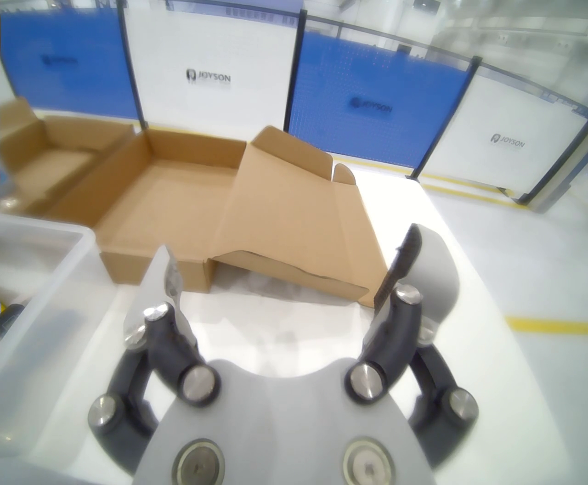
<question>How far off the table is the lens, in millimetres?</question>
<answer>273 mm</answer>
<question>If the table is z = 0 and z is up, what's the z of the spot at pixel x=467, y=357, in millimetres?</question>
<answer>0 mm</answer>
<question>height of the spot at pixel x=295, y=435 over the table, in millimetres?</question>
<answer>206 mm</answer>
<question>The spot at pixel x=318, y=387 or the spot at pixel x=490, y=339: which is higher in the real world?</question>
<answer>The spot at pixel x=318, y=387</answer>
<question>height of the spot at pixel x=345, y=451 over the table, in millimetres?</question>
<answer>209 mm</answer>
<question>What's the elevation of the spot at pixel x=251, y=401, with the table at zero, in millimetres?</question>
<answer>202 mm</answer>
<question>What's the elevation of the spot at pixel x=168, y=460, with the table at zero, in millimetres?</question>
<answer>200 mm</answer>
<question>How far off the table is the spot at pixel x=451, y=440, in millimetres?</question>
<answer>203 mm</answer>
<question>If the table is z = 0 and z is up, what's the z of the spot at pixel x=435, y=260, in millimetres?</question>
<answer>219 mm</answer>
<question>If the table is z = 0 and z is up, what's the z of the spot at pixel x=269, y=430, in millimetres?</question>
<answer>205 mm</answer>
